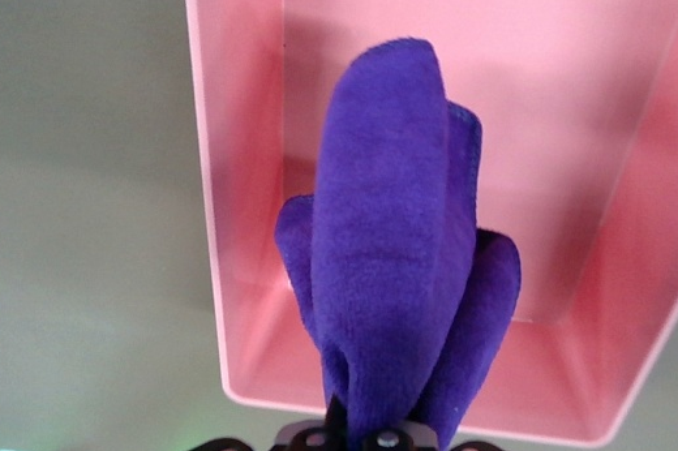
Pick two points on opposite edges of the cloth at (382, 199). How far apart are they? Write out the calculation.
Physical span ≈ 12.3 cm
Opposite edges: (345, 73), (453, 435)
Span in pixels = sqrt((453 - 345)^2 + (435 - 73)^2) = 378 px
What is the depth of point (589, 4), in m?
0.27
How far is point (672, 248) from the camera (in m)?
0.27
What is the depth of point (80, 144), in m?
0.33
